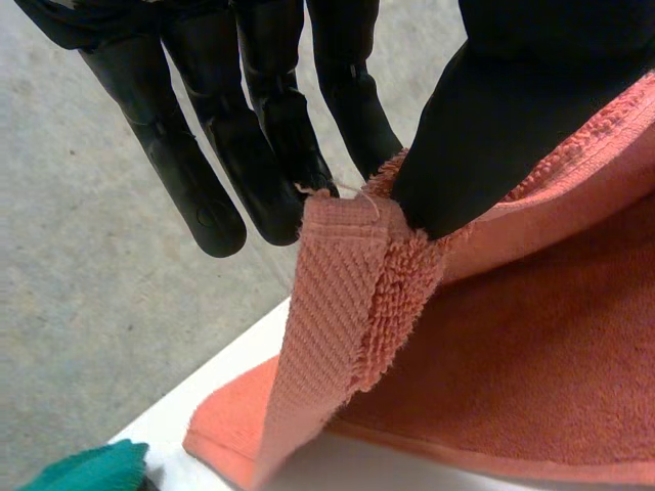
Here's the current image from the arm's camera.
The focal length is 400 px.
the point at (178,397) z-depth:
50.0cm
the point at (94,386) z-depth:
49.8cm
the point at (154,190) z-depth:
53.0cm
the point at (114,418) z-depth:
50.7cm
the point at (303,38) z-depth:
62.9cm
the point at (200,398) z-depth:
45.7cm
